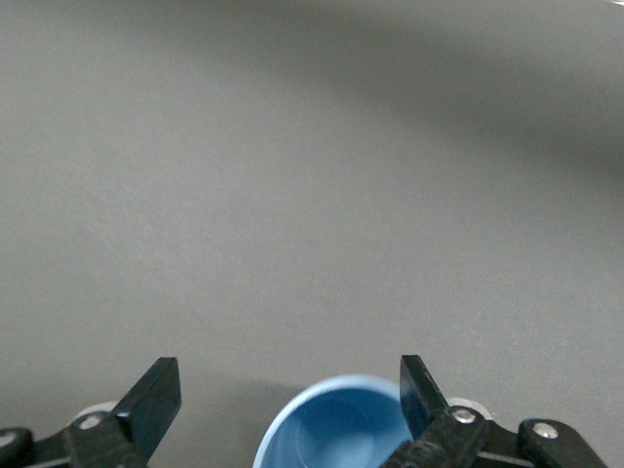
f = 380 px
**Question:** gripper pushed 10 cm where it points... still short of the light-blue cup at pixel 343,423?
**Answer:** No.

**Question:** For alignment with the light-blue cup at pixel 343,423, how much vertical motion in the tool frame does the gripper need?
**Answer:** Down: 6 cm.

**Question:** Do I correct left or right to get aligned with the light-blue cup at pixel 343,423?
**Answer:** Right.

